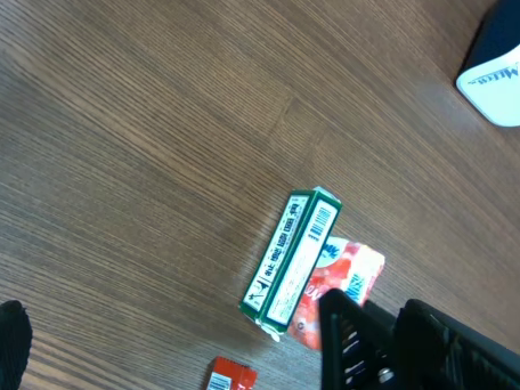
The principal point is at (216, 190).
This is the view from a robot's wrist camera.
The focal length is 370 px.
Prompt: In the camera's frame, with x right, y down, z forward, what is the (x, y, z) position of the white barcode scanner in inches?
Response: (10.0, -3.6, 12.1)

